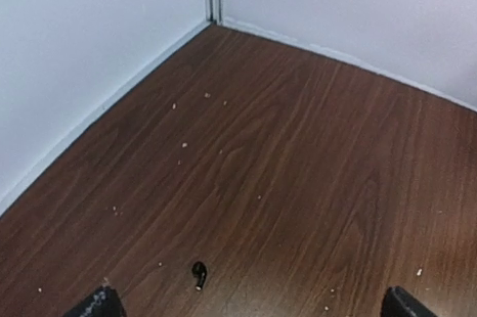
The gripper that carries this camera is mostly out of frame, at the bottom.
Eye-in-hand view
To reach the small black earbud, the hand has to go left.
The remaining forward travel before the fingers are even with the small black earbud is 199 mm.
